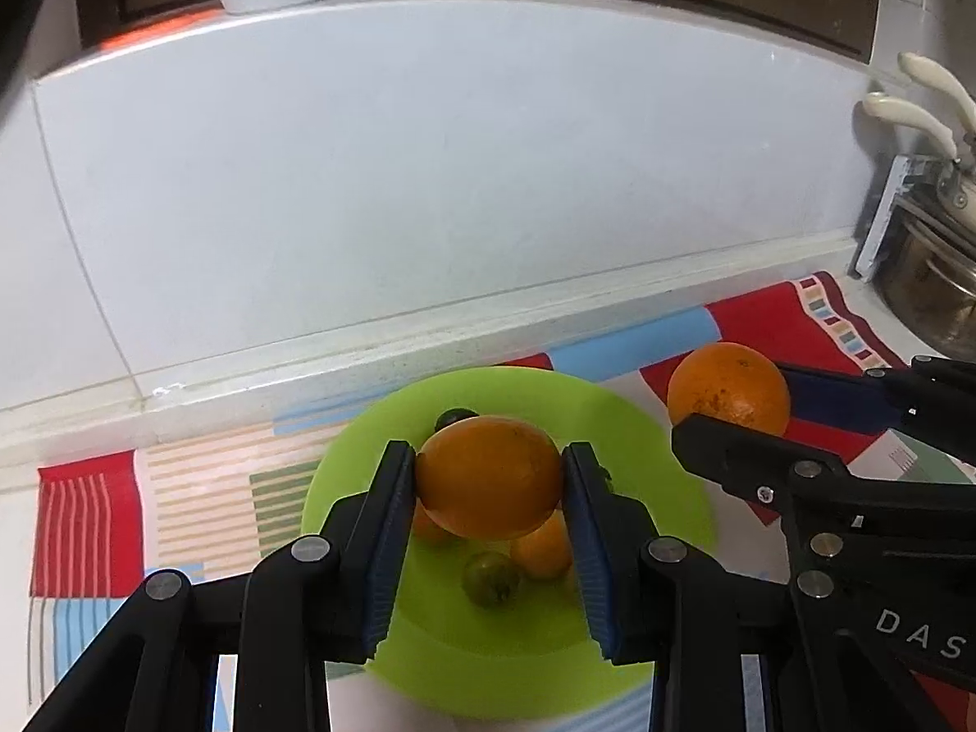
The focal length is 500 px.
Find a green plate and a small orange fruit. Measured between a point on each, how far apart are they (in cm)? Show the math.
Green plate: at (527, 657), depth ≈ 19.5 cm
Small orange fruit: at (491, 472), depth ≈ 10.2 cm
Difference in the image plane ≈ 12.2 cm
Depth difference = 19.5 − 10.2 = 9.3 cm
Total distance = √(difference in the image plane² + depth difference²) = √(12.2² + 9.3²) = 15.3 cm
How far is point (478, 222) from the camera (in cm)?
29.6
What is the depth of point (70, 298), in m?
0.211
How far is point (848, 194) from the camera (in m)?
0.443
